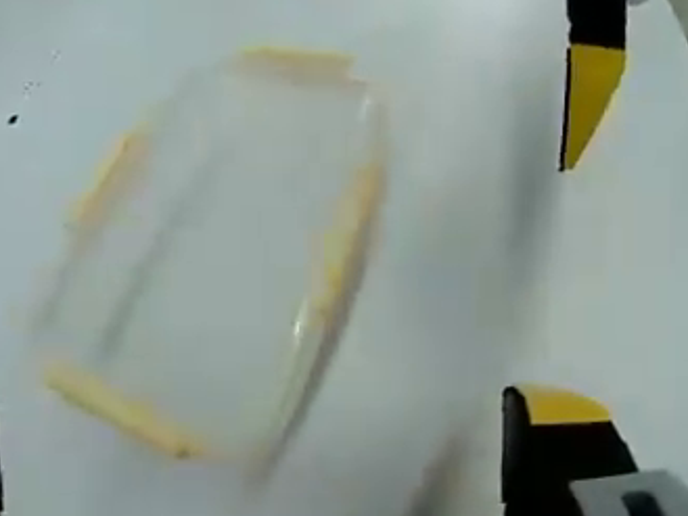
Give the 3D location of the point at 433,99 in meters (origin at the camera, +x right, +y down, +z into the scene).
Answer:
(0.063, -0.102, 0.278)

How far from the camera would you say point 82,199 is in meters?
0.255

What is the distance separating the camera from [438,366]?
0.206m

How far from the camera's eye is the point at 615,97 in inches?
10.78

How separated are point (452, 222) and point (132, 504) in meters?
0.220

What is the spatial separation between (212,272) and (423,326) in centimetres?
11.3

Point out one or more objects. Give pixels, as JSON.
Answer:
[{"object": "clear container", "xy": [220, 260]}]

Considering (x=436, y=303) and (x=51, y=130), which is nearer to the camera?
(x=436, y=303)

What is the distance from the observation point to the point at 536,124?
0.265 m

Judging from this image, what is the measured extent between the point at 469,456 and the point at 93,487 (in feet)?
0.599

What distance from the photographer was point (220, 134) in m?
0.273

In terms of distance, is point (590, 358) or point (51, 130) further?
point (51, 130)

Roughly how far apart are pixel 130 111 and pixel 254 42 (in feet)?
0.367

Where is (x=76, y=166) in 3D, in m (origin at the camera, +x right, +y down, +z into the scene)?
(-0.189, -0.062, 0.269)

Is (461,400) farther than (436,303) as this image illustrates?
No

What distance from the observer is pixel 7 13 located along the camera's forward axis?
404 millimetres

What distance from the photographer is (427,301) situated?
22.0 cm

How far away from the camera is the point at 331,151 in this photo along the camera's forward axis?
0.262m
